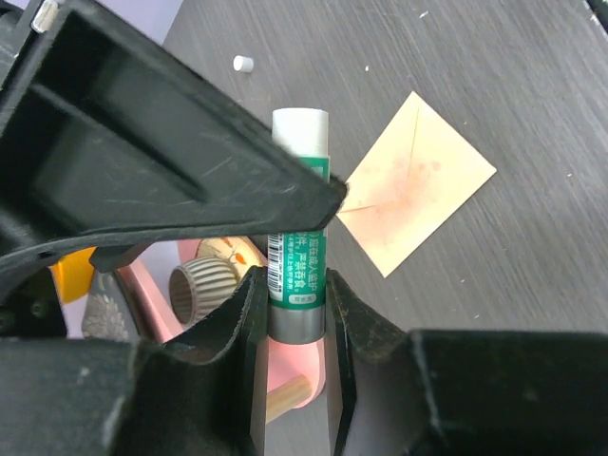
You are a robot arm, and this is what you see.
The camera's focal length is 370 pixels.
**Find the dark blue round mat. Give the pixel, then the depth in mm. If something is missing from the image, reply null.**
null

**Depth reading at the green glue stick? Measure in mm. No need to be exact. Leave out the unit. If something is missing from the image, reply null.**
115

